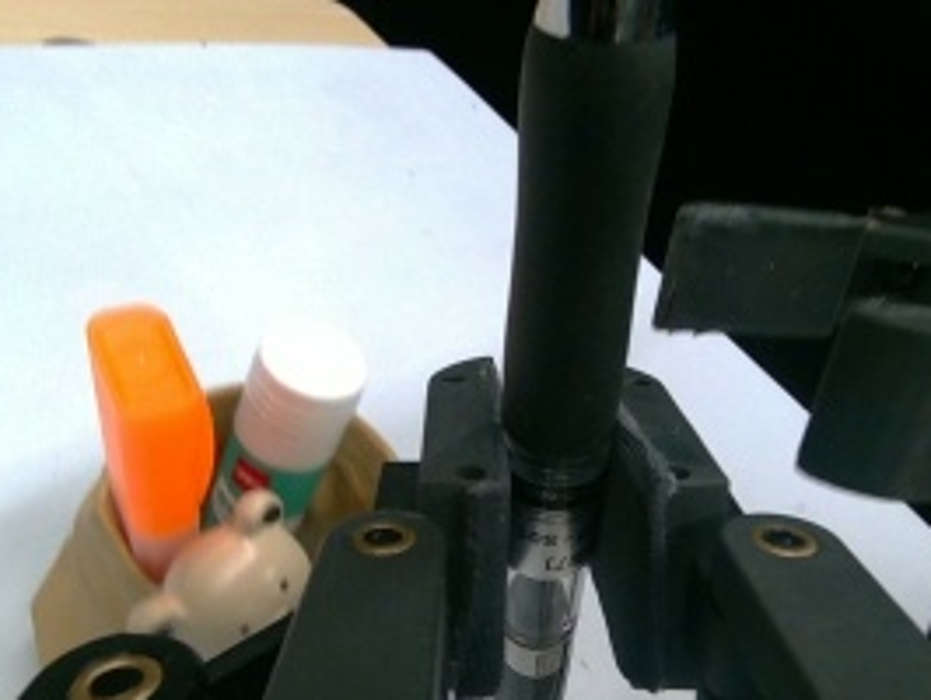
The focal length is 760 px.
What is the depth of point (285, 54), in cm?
45.9
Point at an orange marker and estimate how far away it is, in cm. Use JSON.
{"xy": [148, 393], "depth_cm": 12.1}
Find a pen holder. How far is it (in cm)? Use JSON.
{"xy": [92, 586], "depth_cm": 16.4}
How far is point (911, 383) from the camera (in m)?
0.089
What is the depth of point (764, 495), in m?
0.404
